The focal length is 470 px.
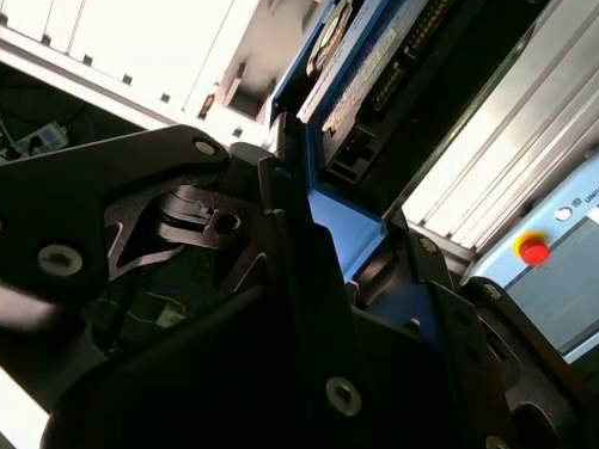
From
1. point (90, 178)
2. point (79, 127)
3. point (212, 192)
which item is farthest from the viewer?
point (79, 127)

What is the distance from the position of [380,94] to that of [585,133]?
47.3 cm

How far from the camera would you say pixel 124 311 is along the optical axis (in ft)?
5.34

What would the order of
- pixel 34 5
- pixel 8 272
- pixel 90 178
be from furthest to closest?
pixel 34 5, pixel 90 178, pixel 8 272

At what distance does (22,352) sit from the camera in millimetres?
66

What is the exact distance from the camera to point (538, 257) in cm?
51.9

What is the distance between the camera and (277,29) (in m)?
0.42

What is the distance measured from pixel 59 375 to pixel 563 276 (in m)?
0.61

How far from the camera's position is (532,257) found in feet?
1.70

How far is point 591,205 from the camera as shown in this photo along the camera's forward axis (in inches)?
19.89

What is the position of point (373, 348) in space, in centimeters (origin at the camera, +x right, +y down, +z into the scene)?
(1.3, 2.2, 8.7)

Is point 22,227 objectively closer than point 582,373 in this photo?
Yes

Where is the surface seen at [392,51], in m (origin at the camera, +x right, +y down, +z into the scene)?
(0.024, -0.045, 0.119)

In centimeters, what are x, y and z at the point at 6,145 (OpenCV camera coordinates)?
(-87.3, -23.7, 137.5)

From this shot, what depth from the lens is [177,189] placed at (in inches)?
4.05

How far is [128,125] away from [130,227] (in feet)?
4.54

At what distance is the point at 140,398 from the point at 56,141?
150.8cm

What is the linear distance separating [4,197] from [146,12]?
0.41 metres

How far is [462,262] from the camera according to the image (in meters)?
0.59

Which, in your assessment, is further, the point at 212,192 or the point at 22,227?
the point at 212,192

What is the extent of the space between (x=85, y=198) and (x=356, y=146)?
0.07m

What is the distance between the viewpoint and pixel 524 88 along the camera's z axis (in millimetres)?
469

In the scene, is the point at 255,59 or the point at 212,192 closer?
the point at 212,192
